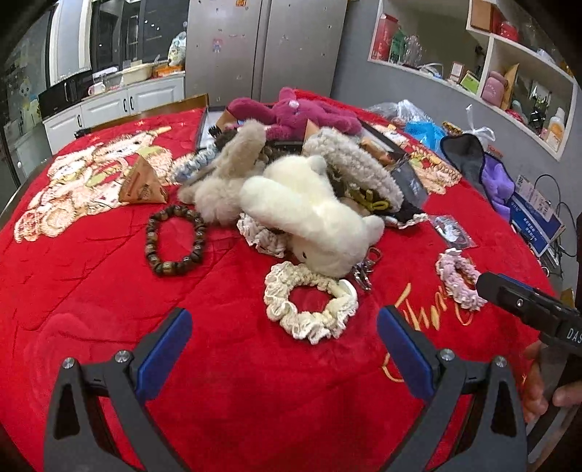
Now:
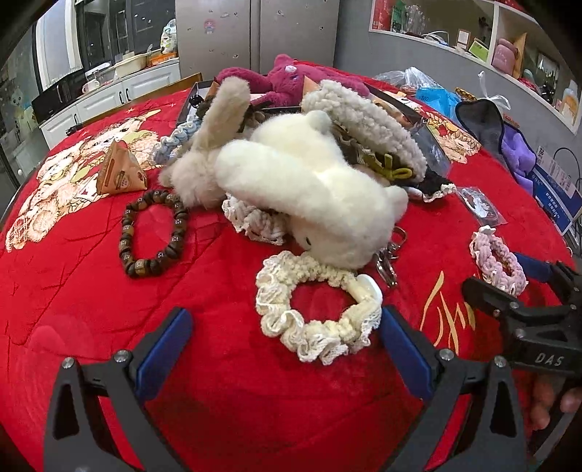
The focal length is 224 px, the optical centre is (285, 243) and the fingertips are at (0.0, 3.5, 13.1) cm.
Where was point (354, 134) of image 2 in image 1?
[344, 173]
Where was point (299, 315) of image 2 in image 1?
[294, 305]
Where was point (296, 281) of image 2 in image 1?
[293, 284]
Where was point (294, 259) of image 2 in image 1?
[293, 267]
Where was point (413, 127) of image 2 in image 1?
[396, 164]
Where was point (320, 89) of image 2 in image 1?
[319, 135]
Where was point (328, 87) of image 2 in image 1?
[326, 135]
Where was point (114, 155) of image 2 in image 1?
[140, 169]
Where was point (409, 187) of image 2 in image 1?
[386, 216]
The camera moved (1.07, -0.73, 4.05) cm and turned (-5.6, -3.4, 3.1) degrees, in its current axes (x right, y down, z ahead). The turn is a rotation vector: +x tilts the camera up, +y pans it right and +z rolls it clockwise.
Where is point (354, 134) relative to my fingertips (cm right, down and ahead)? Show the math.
In image 1: (344, 173)
Lens distortion: too large to triangulate
Depth ≈ 13.3 cm
Right of the camera ≈ 4.7 cm
Down from the camera ≈ -7.3 cm
From the fingertips = (right, down, depth) − fingertips = (4.7, -7.3, 13.3) − (0.0, 3.5, 13.1) = (4.7, -10.8, 0.2) cm
Would the fingertips close on that exact spot? no
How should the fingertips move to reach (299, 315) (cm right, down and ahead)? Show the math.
In image 1: (294, 305)
Lens distortion: small
Without the rotation = (294, 305) rotated by (5.6, 3.4, -3.1) degrees = (310, 281)
Parallax in y = 281 − 315 = -34 px
Pixels from centre = 281 − 243 = 38 px
Depth = (focal length × move down − pixels from centre × move ahead) ÷ parallax = (224 × (-0.73) − 38 × 4.05) ÷ (-34) = (-163.52 − 153.9) ÷ (-34) = -317.42 ÷ (-34) = 9.3 cm
Right of the camera = (x − centre x) × depth ÷ focal length = (299 − 285) × 9.3 ÷ 224 = 0.6 cm
Down from the camera = (y − centre y) × depth ÷ focal length = (315 − 243) × 9.3 ÷ 224 = 3.0 cm
From the fingertips = (right, down, depth) − fingertips = (0.6, 3.0, 9.3) − (0.0, 3.5, 13.1) = (0.6, -0.5, -3.8) cm
Would the fingertips close on that exact spot? maybe
